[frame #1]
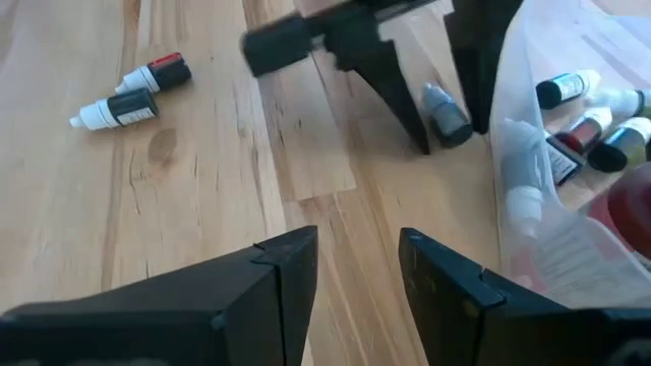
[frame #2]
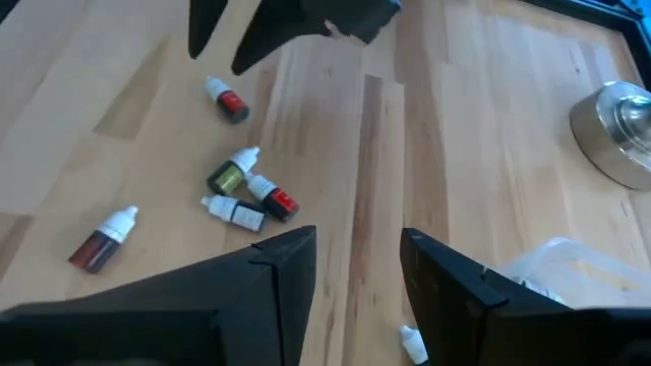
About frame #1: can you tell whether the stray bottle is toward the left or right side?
right
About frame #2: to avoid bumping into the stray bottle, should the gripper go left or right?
right
